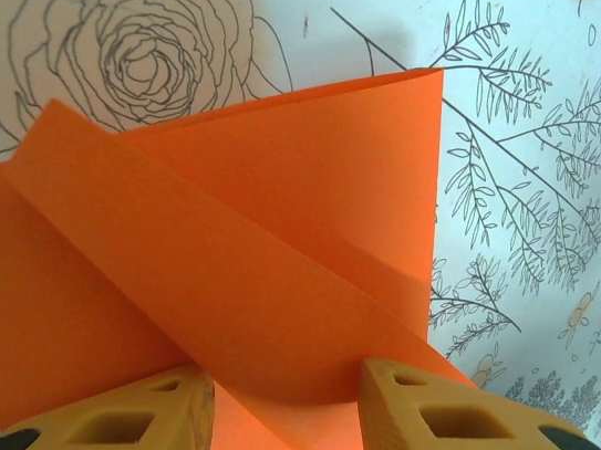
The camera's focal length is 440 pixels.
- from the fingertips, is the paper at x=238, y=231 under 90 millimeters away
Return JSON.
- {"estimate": true}
